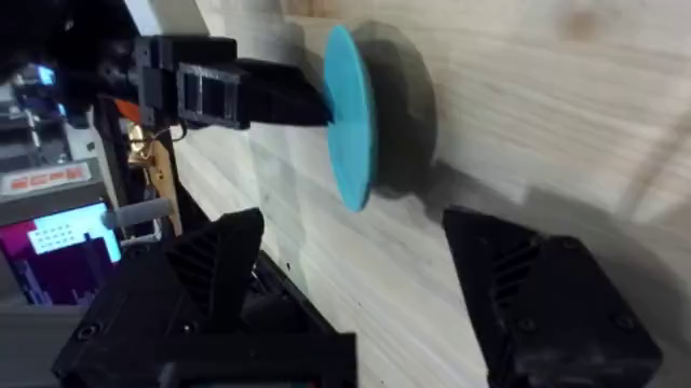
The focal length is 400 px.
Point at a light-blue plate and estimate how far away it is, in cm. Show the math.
Position in the image: (351, 136)
Opposite edges: (344, 28), (357, 210)
Size in the image = sqrt((357 - 344)**2 + (210 - 28)**2) = 182 px
True size ~ 10.6 cm
Distance = focal length * true size / size in the image = 400 * 10.6 / 182 = 23.3 cm
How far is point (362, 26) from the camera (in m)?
0.253
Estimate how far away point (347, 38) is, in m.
0.216
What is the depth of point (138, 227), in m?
1.835
